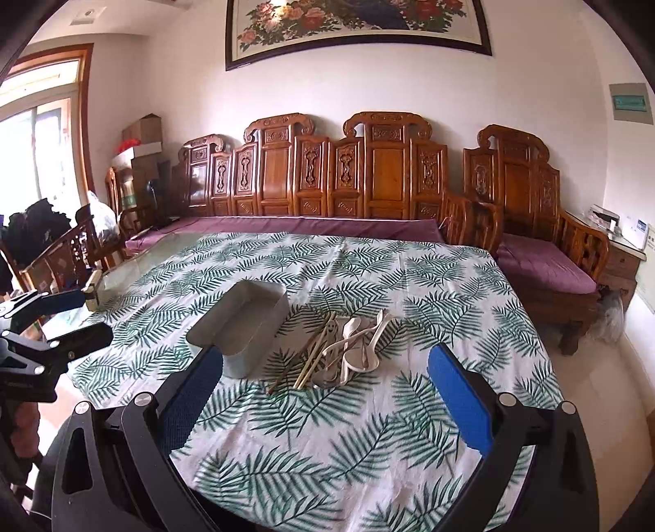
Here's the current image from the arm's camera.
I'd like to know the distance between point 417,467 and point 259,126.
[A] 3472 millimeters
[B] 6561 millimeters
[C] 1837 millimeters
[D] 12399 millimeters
[C] 1837 millimeters
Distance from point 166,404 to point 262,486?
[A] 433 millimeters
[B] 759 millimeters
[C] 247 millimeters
[C] 247 millimeters
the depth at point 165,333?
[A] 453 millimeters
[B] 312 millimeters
[A] 453 millimeters
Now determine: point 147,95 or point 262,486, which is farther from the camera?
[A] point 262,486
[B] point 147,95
[B] point 147,95
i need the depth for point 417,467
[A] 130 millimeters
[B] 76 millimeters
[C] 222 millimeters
[C] 222 millimeters
